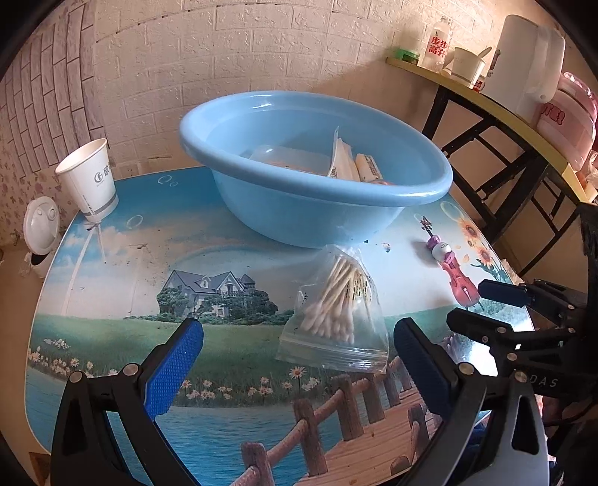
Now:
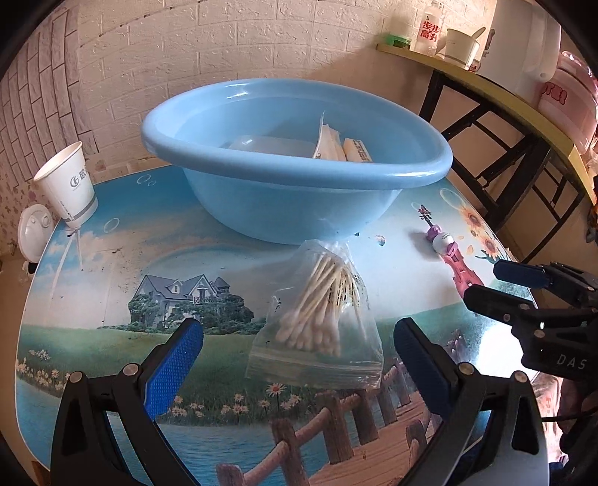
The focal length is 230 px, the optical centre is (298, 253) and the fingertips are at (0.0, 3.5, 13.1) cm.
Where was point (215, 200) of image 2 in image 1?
[243, 204]
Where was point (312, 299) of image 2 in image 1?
[332, 293]
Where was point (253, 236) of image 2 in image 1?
[277, 239]
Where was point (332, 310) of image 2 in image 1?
[348, 304]
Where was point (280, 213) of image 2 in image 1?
[305, 220]
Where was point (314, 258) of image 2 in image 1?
[333, 259]
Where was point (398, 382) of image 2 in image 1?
[401, 370]
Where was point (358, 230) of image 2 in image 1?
[367, 237]
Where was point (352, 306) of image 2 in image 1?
[363, 302]
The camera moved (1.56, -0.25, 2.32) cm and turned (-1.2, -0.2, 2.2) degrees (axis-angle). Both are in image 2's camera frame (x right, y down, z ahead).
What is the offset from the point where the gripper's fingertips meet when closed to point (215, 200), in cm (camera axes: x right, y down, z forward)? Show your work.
Match in image 1: (243, 204)
Lens distortion: too large to triangulate
Depth ≈ 14.1 cm
Right of the camera ≈ -5.4 cm
Down from the camera ≈ -3.5 cm
Offset = (right, down, depth) − fingertips = (-5.4, -3.5, 14.1) − (0.0, 3.5, 13.1) = (-5.4, -7.0, 1.0) cm
Between the fingers? no
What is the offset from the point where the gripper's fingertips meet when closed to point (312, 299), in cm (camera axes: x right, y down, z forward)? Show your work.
Match in image 1: (332, 293)
Lens distortion: small
Without the rotation = (332, 293) rotated by (1.2, 0.2, -2.2) degrees = (334, 287)
Shift in x = 334 − 312 = 22 px
Pixels from centre = 334 − 298 = 36 px
Depth = (focal length × move right − pixels from centre × move ahead) / shift = (230 × 1.56 − 36 × 2.32) / 22 = (358.8 − 83.52) / 22 = 275.28 / 22 = 12.5 cm
Right of the camera = (x − centre x) × depth / focal length = (312 − 298) × 12.5 / 230 = 0.8 cm
Down from the camera = (y − centre y) × depth / focal length = (299 − 253) × 12.5 / 230 = 2.5 cm
Offset = (right, down, depth) − fingertips = (0.8, 2.5, 12.5) − (0.0, 3.5, 13.1) = (0.8, -1.0, -0.6) cm
Between the fingers? maybe
